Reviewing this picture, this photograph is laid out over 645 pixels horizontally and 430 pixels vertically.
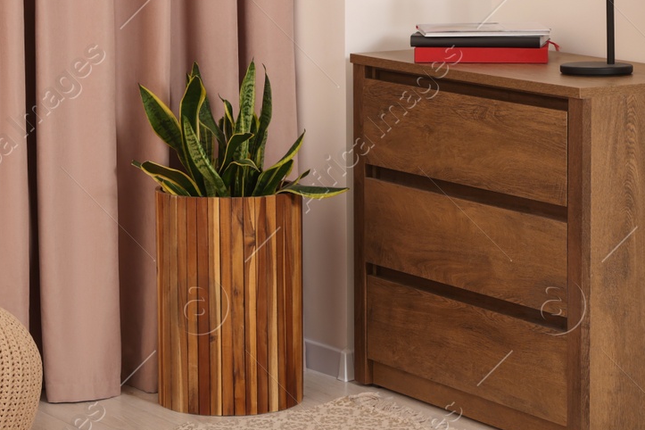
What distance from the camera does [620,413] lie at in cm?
288

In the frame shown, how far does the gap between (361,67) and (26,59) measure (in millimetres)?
768

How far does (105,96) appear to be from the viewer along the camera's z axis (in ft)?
10.8

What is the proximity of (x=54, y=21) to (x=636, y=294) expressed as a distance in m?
1.41

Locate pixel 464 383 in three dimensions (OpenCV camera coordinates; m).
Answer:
(0.31, 0.36, 3.16)

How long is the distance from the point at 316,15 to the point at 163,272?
0.76m

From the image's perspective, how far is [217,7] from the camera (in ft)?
11.3

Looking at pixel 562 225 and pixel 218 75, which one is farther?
pixel 218 75

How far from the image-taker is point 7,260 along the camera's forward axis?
3.28m

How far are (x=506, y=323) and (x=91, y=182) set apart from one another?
100 cm

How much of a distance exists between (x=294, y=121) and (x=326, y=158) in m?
0.12

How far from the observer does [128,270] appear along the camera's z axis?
351 cm

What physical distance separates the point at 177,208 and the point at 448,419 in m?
0.75

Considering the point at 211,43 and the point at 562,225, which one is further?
the point at 211,43

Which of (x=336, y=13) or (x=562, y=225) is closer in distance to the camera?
(x=562, y=225)

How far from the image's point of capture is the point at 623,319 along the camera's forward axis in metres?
2.84

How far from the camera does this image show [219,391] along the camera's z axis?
3222mm

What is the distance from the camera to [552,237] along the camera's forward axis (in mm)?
2864

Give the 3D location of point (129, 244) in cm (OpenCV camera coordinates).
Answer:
(-46, 7, 349)

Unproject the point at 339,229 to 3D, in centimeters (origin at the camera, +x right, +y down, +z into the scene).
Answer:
(4, 4, 357)

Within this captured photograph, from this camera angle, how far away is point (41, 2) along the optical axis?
3.22 meters
